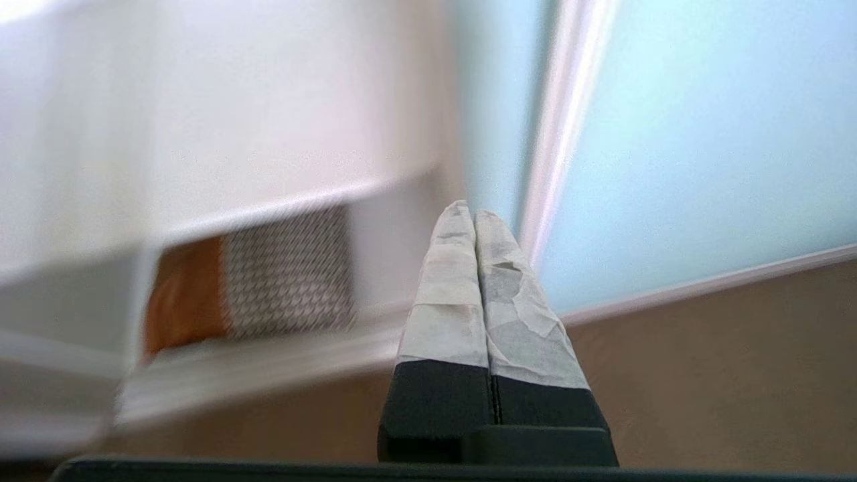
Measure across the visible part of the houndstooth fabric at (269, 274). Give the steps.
Physical size ≈ 23.9 cm
Endpoints: (224, 280), (350, 266)
Apparent size = √((350 - 224)² + (280 - 266)²) = 127 px
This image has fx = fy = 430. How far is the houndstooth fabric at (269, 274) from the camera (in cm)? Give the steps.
Depth = focal length × physical size / apparent size = 430 × 23.9 / 127 = 80.9 cm
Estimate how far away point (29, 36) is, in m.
0.672
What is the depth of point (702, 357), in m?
0.871
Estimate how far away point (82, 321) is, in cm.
80.7
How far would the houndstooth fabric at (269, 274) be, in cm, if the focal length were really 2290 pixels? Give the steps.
Depth = focal length × physical size / apparent size = 2290 × 23.9 / 127 = 431.0 cm
